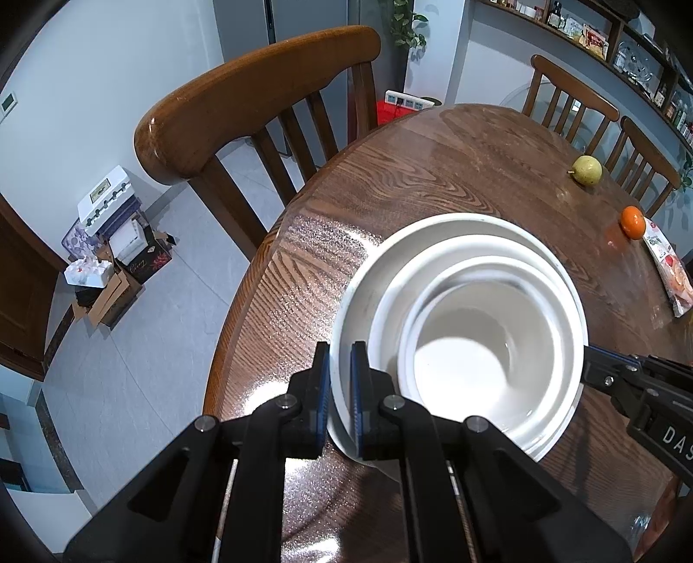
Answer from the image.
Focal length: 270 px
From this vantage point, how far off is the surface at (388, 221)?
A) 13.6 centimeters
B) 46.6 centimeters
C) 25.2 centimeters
C
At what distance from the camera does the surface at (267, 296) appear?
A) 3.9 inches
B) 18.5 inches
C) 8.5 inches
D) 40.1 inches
C
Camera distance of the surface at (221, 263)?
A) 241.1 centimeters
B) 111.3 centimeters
B
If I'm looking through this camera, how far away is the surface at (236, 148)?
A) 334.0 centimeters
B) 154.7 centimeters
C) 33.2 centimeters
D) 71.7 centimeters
B
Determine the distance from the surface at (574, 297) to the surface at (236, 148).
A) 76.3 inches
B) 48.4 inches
A
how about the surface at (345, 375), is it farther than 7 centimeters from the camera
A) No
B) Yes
B
